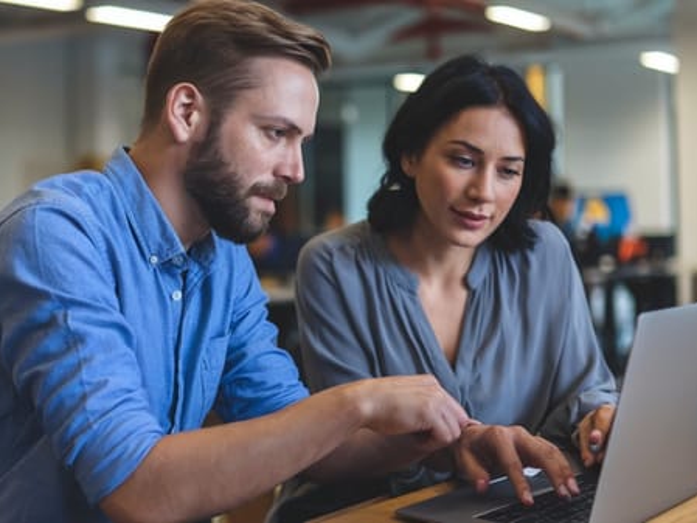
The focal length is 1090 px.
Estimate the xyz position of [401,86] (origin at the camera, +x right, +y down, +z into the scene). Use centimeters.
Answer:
(62, -207, 1290)

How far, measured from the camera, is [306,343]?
188 cm

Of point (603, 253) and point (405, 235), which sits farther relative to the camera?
point (603, 253)

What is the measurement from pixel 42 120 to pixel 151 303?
12.3 meters

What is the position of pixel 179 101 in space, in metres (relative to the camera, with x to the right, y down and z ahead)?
(-0.21, -0.20, 1.33)

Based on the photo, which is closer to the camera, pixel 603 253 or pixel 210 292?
pixel 210 292

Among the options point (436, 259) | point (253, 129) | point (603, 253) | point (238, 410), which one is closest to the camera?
point (253, 129)

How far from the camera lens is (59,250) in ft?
3.78

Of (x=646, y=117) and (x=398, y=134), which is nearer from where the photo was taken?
(x=398, y=134)

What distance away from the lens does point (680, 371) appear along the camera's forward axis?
1146 millimetres

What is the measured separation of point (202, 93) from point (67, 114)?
12609 mm

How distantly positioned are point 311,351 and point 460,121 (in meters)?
0.49

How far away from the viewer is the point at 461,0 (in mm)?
8267

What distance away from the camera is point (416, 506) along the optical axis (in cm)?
130

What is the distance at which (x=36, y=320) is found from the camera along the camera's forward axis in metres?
1.12

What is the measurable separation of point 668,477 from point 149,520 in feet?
1.90

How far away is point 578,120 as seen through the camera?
1353cm

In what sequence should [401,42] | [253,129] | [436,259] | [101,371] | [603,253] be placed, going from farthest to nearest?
[401,42] > [603,253] > [436,259] > [253,129] > [101,371]

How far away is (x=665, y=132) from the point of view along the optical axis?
13101 millimetres

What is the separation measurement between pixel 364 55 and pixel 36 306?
41.2 feet

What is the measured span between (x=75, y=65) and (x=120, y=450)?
42.5 ft

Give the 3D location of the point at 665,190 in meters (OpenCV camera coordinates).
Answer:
(3.80, -0.86, 13.15)

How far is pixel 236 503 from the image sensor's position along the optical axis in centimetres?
113
